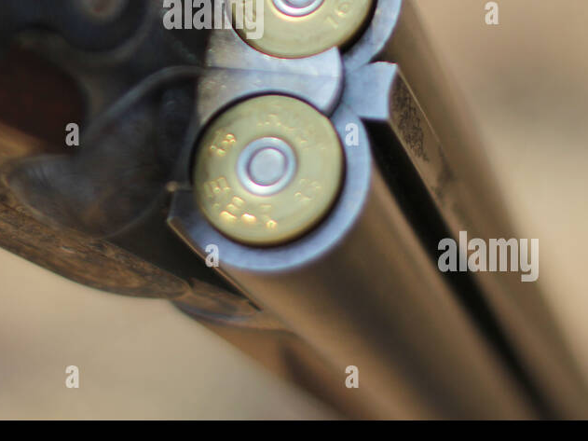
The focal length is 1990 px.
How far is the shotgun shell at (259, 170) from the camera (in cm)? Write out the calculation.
Endpoints: (191, 170), (344, 170)
Physical size: about 2.1 cm
Size in pixels = 344 - 191 = 153 px
Depth = focal length * physical size / size in pixels = 1990 * 2.1 / 153 = 27.3 cm
